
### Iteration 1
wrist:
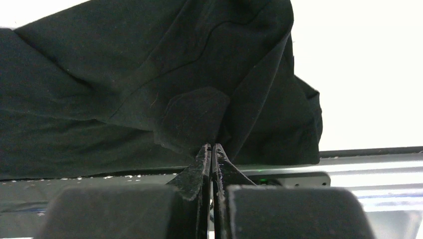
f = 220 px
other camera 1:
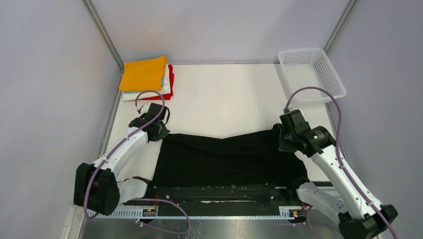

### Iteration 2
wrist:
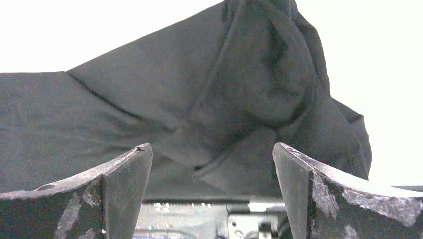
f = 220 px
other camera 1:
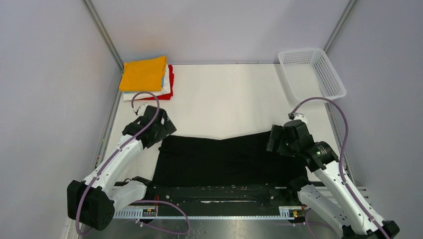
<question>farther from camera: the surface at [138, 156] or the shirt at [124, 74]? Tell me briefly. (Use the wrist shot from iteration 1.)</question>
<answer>The surface at [138, 156] is more distant.</answer>
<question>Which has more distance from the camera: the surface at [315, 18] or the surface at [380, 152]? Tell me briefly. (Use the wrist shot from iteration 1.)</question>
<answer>The surface at [380, 152].</answer>
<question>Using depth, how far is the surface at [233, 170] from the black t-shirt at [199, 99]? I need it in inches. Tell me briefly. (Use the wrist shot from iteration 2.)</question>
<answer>4.2 inches</answer>
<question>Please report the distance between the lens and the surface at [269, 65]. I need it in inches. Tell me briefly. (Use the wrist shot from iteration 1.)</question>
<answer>Somewhere near 9.1 inches.</answer>
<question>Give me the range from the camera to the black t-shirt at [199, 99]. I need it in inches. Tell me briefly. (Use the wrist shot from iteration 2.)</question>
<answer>I'd say 11.3 inches.</answer>
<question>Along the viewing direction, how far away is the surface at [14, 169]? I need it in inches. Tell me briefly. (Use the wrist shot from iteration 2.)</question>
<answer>Approximately 14.8 inches.</answer>
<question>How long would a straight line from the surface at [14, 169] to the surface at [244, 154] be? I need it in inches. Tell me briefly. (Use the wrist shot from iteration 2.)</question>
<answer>It's about 15.8 inches.</answer>
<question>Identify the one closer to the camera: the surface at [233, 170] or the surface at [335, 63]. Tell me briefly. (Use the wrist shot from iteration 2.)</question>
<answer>The surface at [335, 63] is nearer.</answer>
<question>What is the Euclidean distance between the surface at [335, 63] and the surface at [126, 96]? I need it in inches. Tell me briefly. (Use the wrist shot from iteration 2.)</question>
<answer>Roughly 10.7 inches.</answer>
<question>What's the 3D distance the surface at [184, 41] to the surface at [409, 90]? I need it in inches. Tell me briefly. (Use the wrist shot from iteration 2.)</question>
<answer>~10.4 inches</answer>
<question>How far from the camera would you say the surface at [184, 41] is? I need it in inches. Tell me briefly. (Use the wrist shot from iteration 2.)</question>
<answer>I'd say 10.9 inches.</answer>
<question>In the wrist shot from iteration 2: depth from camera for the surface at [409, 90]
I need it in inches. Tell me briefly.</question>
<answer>That's 9.2 inches.</answer>
